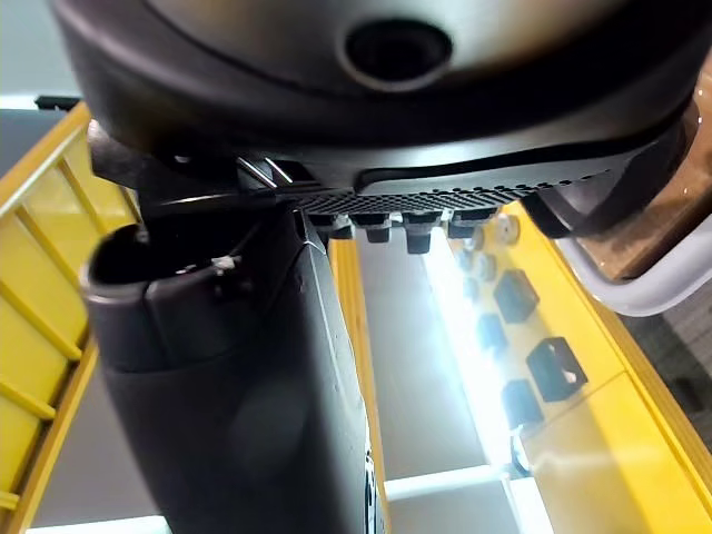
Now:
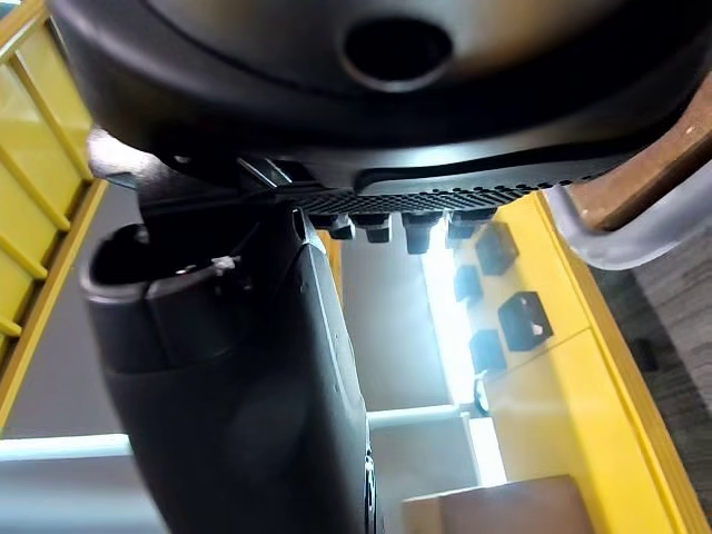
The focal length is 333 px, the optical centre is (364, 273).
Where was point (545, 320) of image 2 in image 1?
[577, 367]
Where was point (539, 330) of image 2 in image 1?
[572, 378]
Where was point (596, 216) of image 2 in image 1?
[614, 268]
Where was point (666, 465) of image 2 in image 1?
out of view
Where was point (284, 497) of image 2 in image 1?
on the gripper
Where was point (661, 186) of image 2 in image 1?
[671, 237]
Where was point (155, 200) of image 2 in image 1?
on the gripper
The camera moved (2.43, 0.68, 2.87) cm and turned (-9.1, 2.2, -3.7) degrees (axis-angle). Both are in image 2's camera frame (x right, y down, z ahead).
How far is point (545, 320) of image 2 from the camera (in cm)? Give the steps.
Match in image 1: (577, 367)
Lens distortion: small
Corrected for the turn = (577, 367) rotated by (9.1, -2.2, 3.7) degrees = (548, 323)
Shift in x = 548 - 545 = 3 px, too small to triangulate
Depth by eye ≈ 75.9 cm
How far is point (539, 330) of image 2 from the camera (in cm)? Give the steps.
Match in image 1: (572, 378)
Lens distortion: small
Corrected for the turn = (572, 378) rotated by (9.1, -2.2, 3.7) degrees = (542, 332)
Shift in x = 542 - 539 = 3 px, too small to triangulate
Depth by eye ≈ 76.3 cm
